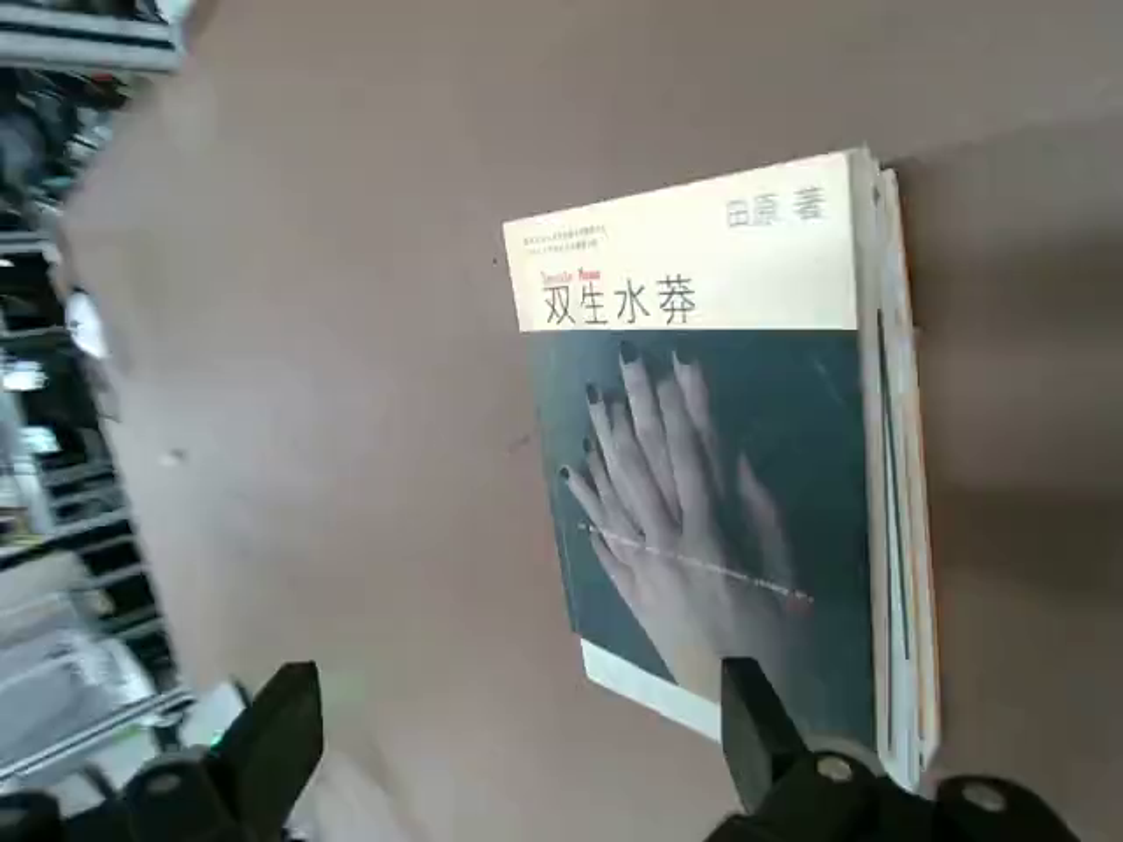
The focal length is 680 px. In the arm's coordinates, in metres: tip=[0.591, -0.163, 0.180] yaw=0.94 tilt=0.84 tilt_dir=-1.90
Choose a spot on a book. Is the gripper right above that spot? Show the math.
Book: pixel (715, 325)
Going straight down, the gripper lands at: (792, 503)
Error right in the image ≈ -0.035 m
Error up in the image ≈ 0.056 m
Image right, in the arm's axes = (cos(yaw), sin(yaw)) = (cos(0.94), sin(0.94)) = (0.590, 0.808)
Image up, in the arm's axes = (-sin(yaw), cos(yaw)) = (-0.808, 0.590)
Move = error right × image right + error up × image up = -0.035 × (0.590, 0.808) + 0.056 × (-0.808, 0.590) = (-0.066, 0.005) m
New position = tip + move = (0.591, -0.163) + (-0.066, 0.005) = (0.525, -0.158) m
Length of the move = √((-0.066)² + 0.005²) = 0.066 m
Lined up (within 0.02 m)? 0.066 ≥ 0.02, so no
